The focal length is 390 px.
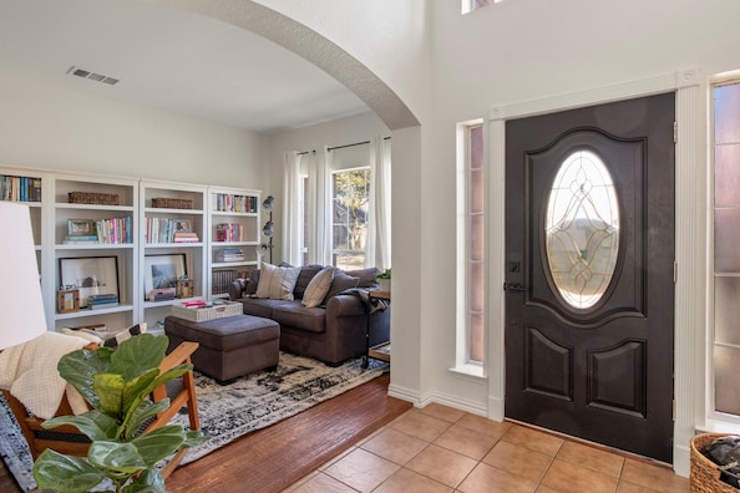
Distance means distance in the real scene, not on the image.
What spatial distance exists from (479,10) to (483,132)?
34.7 inches

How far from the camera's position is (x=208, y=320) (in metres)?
3.59

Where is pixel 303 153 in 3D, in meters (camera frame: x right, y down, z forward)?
(-0.99, -1.38, 5.82)

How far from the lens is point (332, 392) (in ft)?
10.4

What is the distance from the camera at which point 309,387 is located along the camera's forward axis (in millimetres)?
3246

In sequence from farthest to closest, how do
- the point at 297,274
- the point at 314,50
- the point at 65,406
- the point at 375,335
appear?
1. the point at 297,274
2. the point at 375,335
3. the point at 314,50
4. the point at 65,406

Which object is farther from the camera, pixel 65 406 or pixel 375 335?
pixel 375 335

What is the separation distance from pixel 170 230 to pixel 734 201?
5.34 m

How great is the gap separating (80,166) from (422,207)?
13.1 ft

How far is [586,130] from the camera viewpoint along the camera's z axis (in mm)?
2425

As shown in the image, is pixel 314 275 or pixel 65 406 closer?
pixel 65 406

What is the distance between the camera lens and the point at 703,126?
2.09 metres

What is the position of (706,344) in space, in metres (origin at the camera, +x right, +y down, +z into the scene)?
(1.79, 0.52, 2.13)

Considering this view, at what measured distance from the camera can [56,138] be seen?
13.9 ft

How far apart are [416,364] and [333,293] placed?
1.48m

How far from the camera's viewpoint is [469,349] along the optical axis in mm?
3052

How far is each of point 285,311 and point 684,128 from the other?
3.50m

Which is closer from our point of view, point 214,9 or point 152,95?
point 214,9

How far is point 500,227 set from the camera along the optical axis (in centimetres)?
272

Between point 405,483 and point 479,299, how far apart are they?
55.0 inches

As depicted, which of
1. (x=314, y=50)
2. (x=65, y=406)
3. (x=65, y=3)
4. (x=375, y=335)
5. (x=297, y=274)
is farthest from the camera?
(x=297, y=274)

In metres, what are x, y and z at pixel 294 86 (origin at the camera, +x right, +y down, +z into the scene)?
(-0.83, -1.75, 4.27)

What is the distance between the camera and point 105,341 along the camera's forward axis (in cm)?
195
